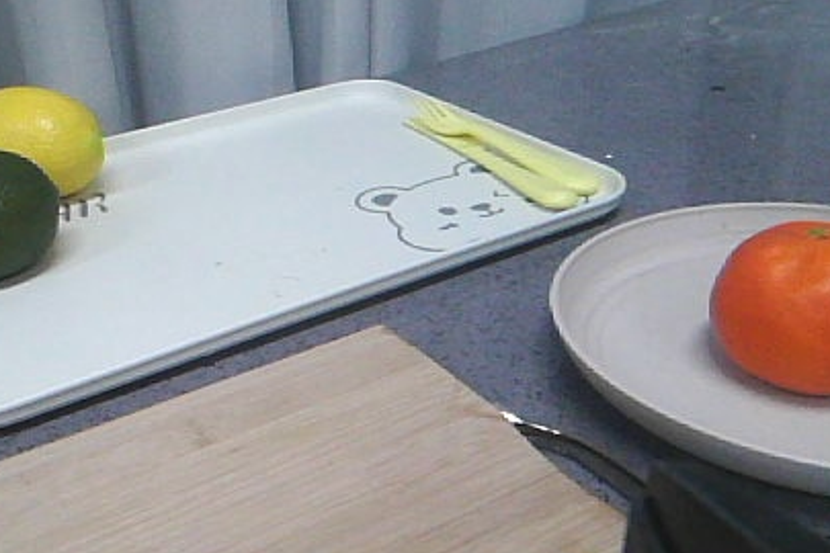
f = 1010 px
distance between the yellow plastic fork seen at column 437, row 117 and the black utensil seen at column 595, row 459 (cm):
34.5
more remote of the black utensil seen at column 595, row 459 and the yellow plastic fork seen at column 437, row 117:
yellow plastic fork
